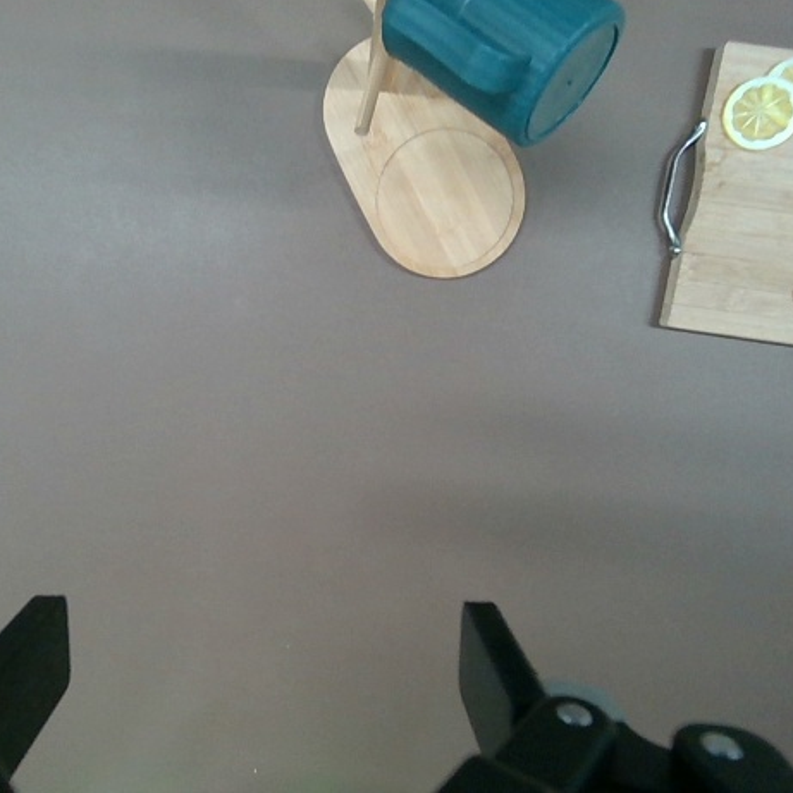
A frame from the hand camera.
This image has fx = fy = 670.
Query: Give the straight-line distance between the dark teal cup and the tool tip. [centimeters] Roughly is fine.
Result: 29 cm
